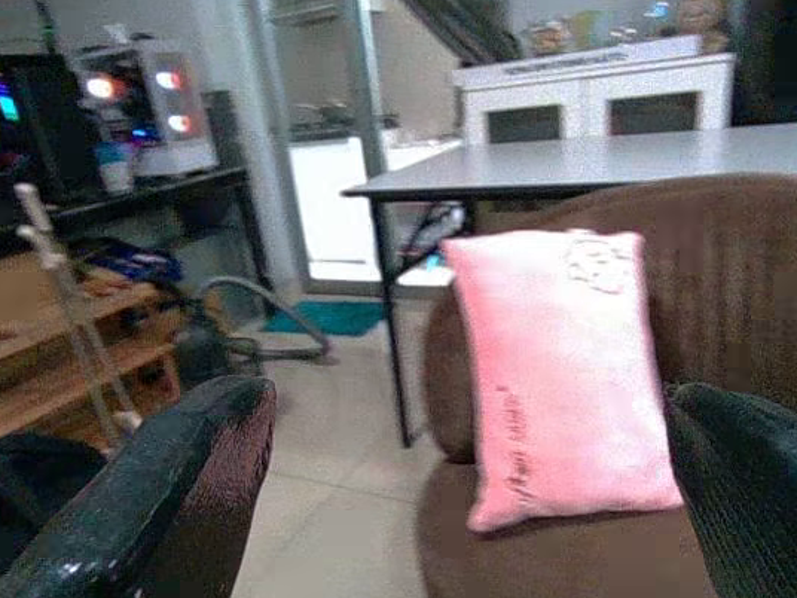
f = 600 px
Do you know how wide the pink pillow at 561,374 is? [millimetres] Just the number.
235
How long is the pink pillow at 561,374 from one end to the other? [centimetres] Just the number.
36.8
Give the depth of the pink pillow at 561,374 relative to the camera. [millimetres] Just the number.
739
